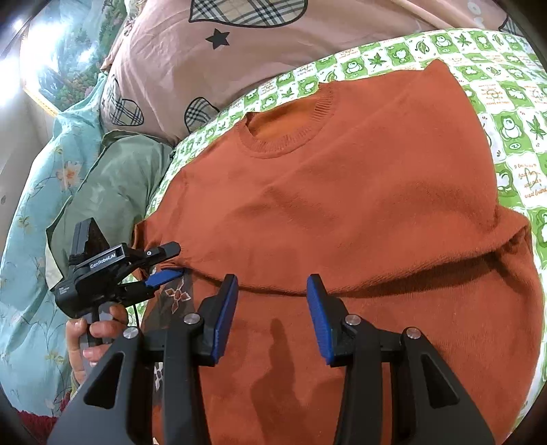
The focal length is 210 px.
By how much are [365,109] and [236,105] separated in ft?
0.951

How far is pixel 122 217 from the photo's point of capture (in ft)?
1.561

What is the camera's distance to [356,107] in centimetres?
19.7

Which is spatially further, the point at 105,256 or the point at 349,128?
the point at 349,128

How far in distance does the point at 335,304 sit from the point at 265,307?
10.8 cm

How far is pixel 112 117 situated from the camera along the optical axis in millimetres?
476

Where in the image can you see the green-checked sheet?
(506, 143)

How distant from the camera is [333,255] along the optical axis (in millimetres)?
161

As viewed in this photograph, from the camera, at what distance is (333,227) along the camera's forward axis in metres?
0.170

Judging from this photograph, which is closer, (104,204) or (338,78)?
(338,78)

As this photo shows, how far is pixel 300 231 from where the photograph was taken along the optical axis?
0.631ft

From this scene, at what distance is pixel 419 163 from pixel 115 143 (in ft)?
2.590

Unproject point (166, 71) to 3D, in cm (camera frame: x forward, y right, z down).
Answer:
(32.1, -22.6, -33.3)

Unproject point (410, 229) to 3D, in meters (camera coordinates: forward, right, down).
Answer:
(0.122, 0.095, 0.002)

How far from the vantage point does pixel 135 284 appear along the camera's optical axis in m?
0.234

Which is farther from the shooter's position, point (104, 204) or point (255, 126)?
point (104, 204)

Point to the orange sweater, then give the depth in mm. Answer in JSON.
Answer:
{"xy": [342, 205], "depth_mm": 172}

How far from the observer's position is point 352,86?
0.207 meters
